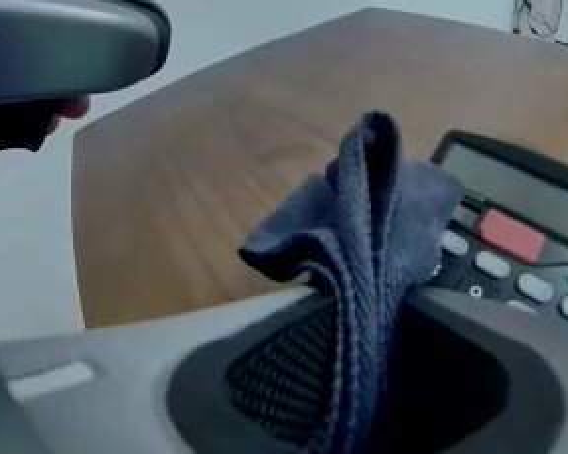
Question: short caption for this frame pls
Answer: Blue cloth at gripper, calculator nearby

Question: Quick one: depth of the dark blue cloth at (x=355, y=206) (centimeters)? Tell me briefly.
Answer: It's about 9.6 cm away.

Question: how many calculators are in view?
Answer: There is one calculator in view.

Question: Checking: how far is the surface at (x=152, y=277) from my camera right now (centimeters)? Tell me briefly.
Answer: Estimated at 21.4 cm.

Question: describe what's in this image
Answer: A gripper's wrist camera looks down at a wooden table, with a folded blue cloth in front of the gripper and a calculator off to the right.

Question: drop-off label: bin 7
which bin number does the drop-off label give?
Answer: The label gives bin 7.

